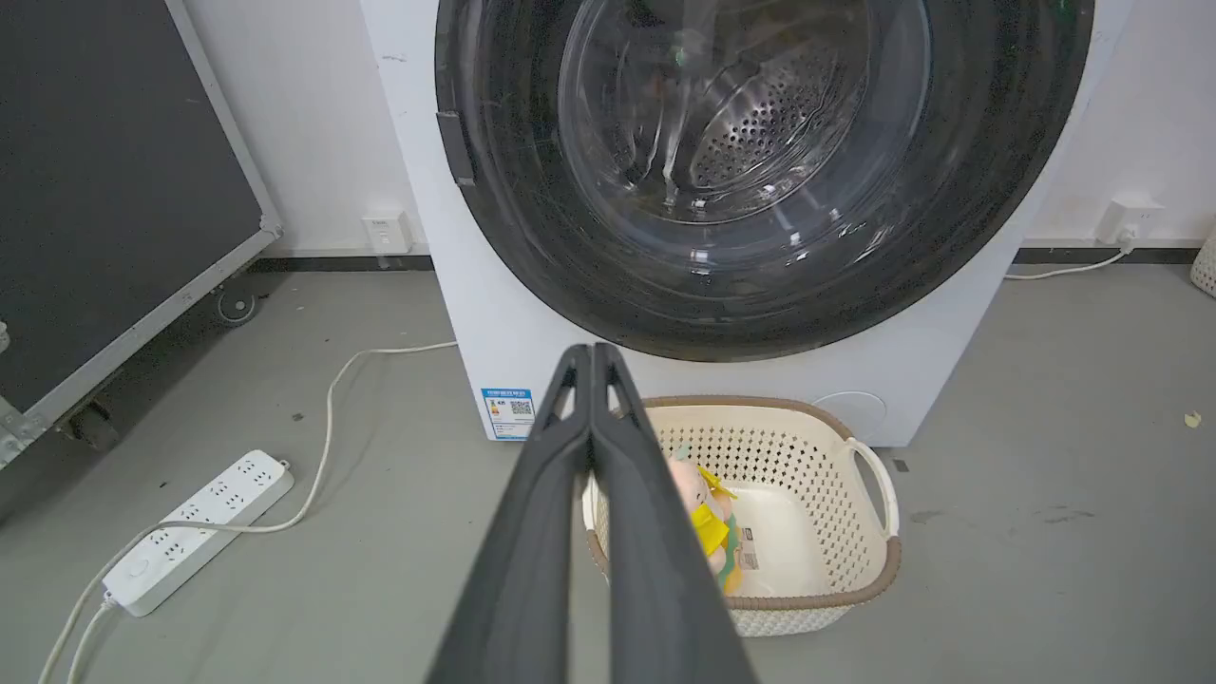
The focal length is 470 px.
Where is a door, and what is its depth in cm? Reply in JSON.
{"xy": [532, 238], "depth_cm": 44.6}
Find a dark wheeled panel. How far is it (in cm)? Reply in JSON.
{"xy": [105, 191], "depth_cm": 70.8}
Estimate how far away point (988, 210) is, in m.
0.381
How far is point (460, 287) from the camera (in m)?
0.526
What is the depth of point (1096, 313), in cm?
89.4
